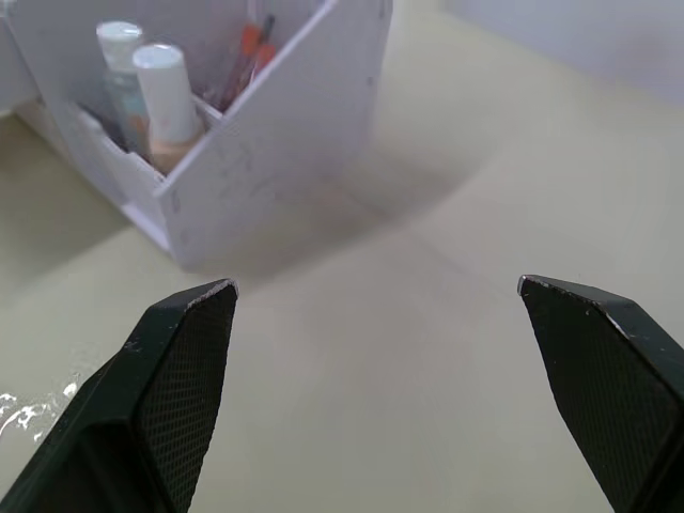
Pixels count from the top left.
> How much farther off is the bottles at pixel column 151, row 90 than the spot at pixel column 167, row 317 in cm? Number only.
13.7
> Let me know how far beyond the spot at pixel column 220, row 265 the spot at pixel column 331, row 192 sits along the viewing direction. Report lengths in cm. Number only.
5.5
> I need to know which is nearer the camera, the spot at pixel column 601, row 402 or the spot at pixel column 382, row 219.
spot at pixel column 601, row 402
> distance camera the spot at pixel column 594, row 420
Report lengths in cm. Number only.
7.3
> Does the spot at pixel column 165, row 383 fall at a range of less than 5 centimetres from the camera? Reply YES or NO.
NO.
